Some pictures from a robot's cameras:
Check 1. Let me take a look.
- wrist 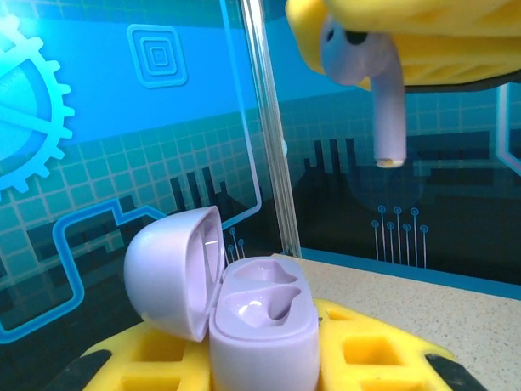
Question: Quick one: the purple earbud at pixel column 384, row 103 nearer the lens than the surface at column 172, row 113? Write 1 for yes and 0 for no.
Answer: 1

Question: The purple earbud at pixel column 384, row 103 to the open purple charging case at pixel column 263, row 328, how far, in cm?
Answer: Around 4.7 cm.

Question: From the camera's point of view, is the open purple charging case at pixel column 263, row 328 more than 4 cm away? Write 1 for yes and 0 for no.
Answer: 1

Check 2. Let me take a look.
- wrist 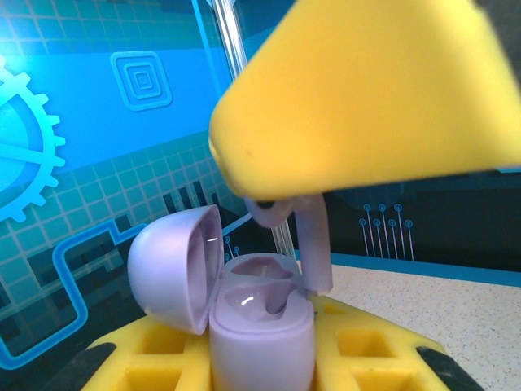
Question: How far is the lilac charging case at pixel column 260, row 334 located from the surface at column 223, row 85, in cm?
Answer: Around 82.8 cm.

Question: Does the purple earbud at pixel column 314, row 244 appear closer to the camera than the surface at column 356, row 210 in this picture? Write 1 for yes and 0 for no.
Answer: 1

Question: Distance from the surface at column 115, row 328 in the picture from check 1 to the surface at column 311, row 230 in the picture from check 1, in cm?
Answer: Around 54.3 cm.

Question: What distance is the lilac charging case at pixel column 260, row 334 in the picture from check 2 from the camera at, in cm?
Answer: Around 5.2 cm.

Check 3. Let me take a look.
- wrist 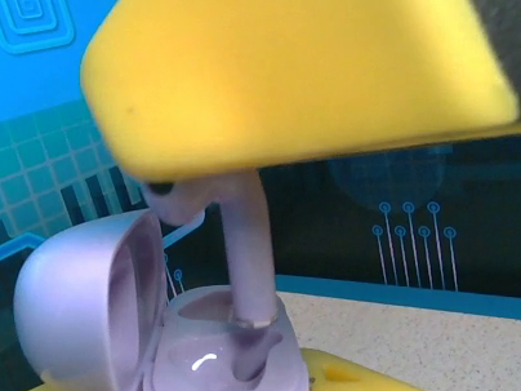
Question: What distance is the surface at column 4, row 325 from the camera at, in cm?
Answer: Around 58.9 cm.

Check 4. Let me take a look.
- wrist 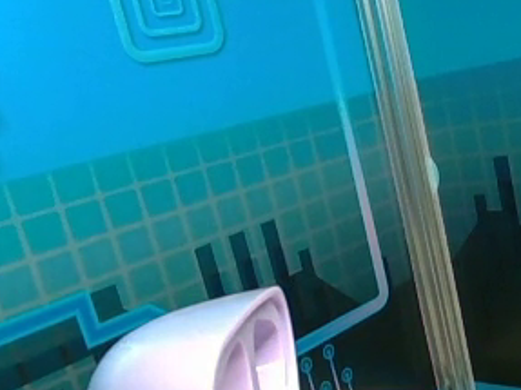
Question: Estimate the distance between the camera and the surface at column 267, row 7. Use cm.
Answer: Around 79.5 cm.

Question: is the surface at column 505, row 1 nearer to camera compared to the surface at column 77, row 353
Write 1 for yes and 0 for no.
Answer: 0

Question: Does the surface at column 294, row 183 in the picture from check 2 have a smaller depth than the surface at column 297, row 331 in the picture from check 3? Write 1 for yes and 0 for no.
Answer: 1

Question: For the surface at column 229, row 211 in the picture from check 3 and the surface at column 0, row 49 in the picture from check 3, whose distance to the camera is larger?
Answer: The surface at column 0, row 49 in the picture from check 3.

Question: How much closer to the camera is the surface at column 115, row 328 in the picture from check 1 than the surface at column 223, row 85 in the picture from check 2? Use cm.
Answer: 21.6 cm.

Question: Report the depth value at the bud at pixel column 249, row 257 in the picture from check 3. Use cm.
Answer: Around 6.8 cm.

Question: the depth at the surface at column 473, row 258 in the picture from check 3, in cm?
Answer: Around 74.8 cm.

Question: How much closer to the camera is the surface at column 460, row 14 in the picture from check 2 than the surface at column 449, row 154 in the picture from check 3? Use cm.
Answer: 67.9 cm.

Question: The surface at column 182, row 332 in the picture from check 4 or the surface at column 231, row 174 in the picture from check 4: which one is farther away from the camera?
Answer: The surface at column 231, row 174 in the picture from check 4.

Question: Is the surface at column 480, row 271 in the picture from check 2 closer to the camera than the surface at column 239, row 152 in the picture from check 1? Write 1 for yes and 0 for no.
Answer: 1

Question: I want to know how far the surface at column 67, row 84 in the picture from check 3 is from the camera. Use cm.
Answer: Around 66.8 cm.

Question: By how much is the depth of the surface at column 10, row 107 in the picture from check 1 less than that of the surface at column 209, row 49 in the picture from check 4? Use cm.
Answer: 27.2 cm.

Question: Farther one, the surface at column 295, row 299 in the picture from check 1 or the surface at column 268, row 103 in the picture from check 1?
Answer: The surface at column 268, row 103 in the picture from check 1.

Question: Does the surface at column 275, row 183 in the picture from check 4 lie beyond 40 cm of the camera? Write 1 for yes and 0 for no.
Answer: 1

